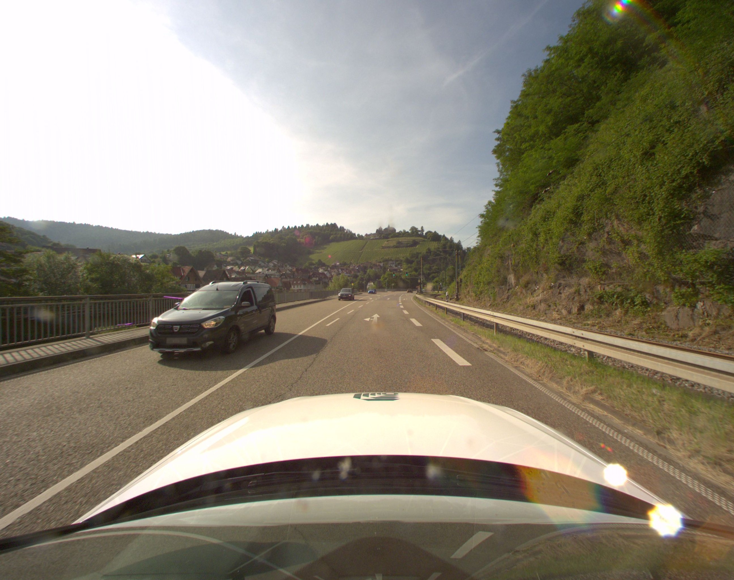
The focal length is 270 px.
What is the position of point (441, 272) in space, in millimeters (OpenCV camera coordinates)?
(17612, -4027, 69664)

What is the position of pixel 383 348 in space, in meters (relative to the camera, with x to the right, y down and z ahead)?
(0.30, 1.57, 7.26)

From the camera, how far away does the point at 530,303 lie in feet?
60.8

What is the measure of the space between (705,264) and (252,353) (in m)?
13.7

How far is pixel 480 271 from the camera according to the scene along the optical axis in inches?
1210

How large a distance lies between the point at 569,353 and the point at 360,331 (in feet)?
21.2

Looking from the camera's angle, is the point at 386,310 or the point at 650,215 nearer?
the point at 650,215

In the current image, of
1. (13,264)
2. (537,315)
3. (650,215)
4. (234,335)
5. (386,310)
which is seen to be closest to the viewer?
(234,335)

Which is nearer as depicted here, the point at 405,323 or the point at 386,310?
the point at 405,323

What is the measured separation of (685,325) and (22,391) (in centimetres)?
1733

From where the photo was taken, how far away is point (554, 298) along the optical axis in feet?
54.2

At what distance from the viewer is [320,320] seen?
1392cm

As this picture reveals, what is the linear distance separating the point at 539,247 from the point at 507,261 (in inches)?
171

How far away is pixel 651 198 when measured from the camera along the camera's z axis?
10800mm

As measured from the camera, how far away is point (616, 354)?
3.94 m

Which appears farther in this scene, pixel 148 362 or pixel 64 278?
pixel 64 278

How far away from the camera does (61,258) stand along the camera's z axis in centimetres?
4357

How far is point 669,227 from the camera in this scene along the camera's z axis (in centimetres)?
1010

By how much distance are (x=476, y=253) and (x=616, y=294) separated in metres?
24.8

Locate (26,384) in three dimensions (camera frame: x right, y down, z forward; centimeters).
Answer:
(-576, 157, 457)

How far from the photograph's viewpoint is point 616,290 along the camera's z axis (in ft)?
41.5

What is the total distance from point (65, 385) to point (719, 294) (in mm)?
16280

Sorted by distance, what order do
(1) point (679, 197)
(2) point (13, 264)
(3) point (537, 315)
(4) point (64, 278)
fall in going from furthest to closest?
1. (4) point (64, 278)
2. (2) point (13, 264)
3. (3) point (537, 315)
4. (1) point (679, 197)
